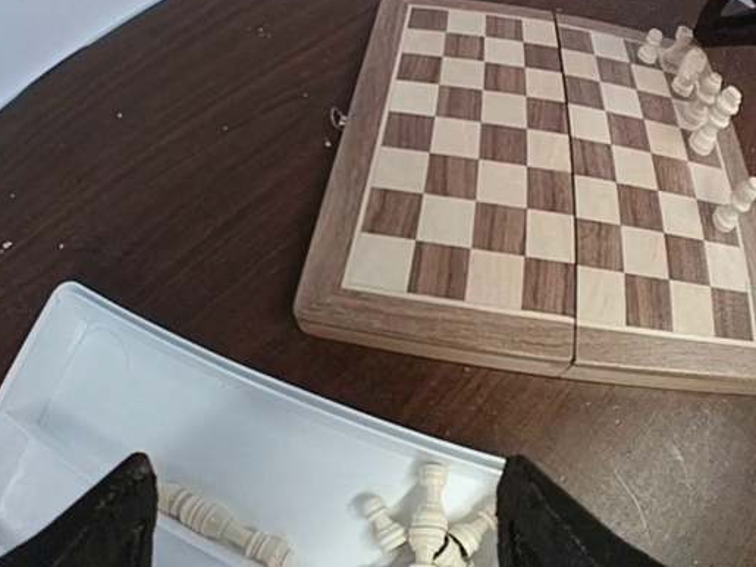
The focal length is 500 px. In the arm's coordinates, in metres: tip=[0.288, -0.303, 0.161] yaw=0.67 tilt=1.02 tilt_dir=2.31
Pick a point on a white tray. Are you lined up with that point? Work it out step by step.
White tray: pixel (102, 387)
Where the gripper would land if it went straight down: (359, 508)
Offset right in the picture ≈ -0.146 m
Offset up in the picture ≈ 0.059 m
Picture right, in the arm's axes = (cos(yaw), sin(yaw)) = (cos(0.67), sin(0.67)) = (0.784, 0.621)
Picture up, in the arm's axes = (-sin(yaw), cos(yaw)) = (-0.621, 0.784)
Move = offset right × picture right + offset up × picture up = -0.146 × (0.784, 0.621) + 0.059 × (-0.621, 0.784) = (-0.151, -0.044) m
Goal = tip + move = (0.288, -0.303) + (-0.151, -0.044) = (0.137, -0.347) m
Length of the move = √((-0.151)² + (-0.044)²) = 0.157 m
Lined up (within 0.02 m)? 0.157 ≥ 0.02, so no
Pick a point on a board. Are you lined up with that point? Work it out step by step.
Board: pixel (520, 200)
Where the gripper would land if it went straight down: (359, 508)
Offset right in the picture ≈ 0.096 m
Offset up in the picture ≈ 0.154 m
Picture right, in the arm's axes = (cos(yaw), sin(yaw)) = (cos(0.67), sin(0.67)) = (0.784, 0.621)
Picture up, in the arm's axes = (-sin(yaw), cos(yaw)) = (-0.621, 0.784)
Move = offset right × picture right + offset up × picture up = 0.096 × (0.784, 0.621) + 0.154 × (-0.621, 0.784) = (-0.020, 0.180) m
Goal = tip + move = (0.288, -0.303) + (-0.020, 0.180) = (0.268, -0.123) m
Length of the move = √((-0.020)² + 0.180²) = 0.181 m
Lined up (within 0.02 m)? 0.181 ≥ 0.02, so no
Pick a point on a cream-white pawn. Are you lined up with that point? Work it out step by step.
Cream-white pawn: pixel (725, 218)
Where the gripper would land if it went straight down: (359, 508)
Offset right in the picture ≈ 0.229 m
Offset up in the picture ≈ 0.128 m
Picture right, in the arm's axes = (cos(yaw), sin(yaw)) = (cos(0.67), sin(0.67)) = (0.784, 0.621)
Picture up, in the arm's axes = (-sin(yaw), cos(yaw)) = (-0.621, 0.784)
Move = offset right × picture right + offset up × picture up = 0.229 × (0.784, 0.621) + 0.128 × (-0.621, 0.784) = (0.100, 0.243) m
Goal = tip + move = (0.288, -0.303) + (0.100, 0.243) = (0.388, -0.060) m
Length of the move = √(0.100² + 0.243²) = 0.263 m
Lined up (within 0.02 m)? 0.263 ≥ 0.02, so no
